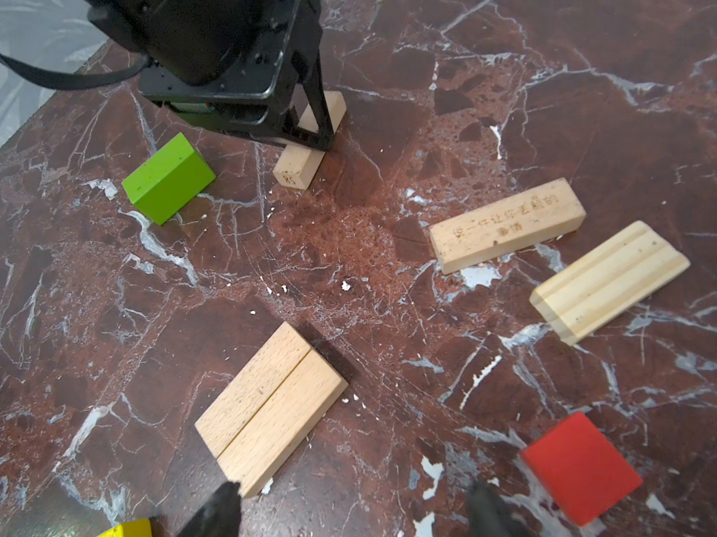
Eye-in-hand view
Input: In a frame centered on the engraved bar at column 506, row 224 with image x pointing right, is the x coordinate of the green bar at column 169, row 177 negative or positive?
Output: negative
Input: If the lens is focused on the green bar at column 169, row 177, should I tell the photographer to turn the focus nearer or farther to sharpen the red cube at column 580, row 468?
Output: nearer
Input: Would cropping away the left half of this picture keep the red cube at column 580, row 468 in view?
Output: yes
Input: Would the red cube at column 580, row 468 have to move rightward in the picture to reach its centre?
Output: no
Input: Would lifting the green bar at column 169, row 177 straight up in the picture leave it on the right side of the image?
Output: no
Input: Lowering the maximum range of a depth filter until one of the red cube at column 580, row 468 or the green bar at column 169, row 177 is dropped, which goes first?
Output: the green bar
